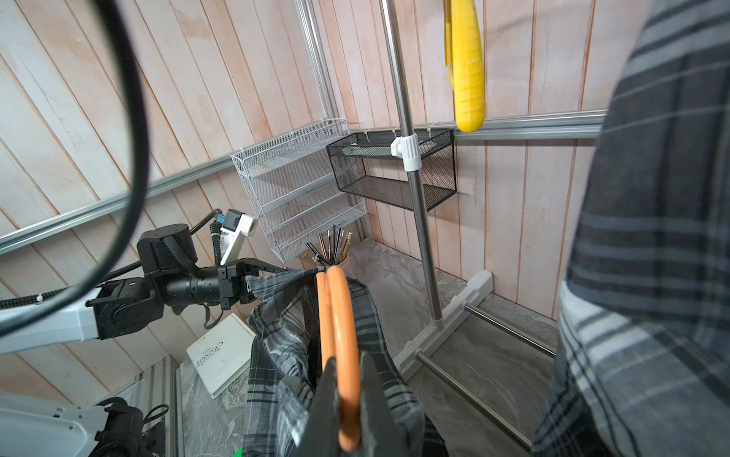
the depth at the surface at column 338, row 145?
28.9 inches.

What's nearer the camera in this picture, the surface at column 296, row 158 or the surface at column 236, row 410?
The surface at column 236, row 410.

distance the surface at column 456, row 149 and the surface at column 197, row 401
32.0 inches.

